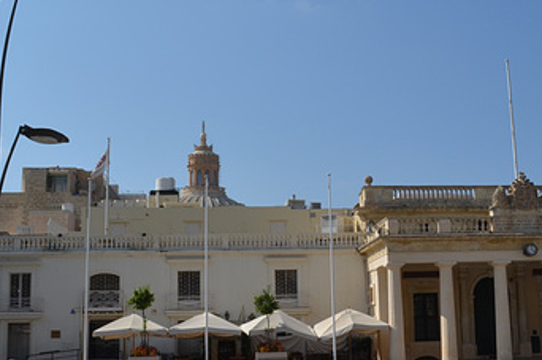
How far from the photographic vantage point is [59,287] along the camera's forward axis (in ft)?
117

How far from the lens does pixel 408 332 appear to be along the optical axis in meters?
35.4

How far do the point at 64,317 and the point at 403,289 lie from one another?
15762mm

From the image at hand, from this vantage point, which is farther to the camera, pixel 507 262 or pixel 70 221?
pixel 70 221

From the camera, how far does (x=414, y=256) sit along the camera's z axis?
104ft

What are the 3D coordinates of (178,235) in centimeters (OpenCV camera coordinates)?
(-471, 284, 3915)

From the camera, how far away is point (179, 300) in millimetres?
36158

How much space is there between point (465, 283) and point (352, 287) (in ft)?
17.4

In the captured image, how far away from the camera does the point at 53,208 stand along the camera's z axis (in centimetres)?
5693

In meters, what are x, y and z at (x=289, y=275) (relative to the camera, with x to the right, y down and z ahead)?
(0.87, 4.55, 36.54)

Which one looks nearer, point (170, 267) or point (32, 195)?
point (170, 267)

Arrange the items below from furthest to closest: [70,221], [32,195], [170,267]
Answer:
[32,195] → [70,221] → [170,267]

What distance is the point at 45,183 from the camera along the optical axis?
5839cm

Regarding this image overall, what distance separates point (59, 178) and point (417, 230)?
3509 cm

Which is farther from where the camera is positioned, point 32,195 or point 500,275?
point 32,195

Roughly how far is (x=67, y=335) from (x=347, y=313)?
13224 millimetres

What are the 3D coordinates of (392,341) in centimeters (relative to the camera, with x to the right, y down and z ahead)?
(495, 660, 3116)

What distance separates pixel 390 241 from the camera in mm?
31516

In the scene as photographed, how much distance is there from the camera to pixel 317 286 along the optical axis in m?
36.4

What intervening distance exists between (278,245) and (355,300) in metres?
4.54

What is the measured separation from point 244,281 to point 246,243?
1852 millimetres

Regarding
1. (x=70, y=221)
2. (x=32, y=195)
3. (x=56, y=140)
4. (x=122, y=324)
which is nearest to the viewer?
(x=56, y=140)

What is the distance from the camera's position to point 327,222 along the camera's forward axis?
38368mm
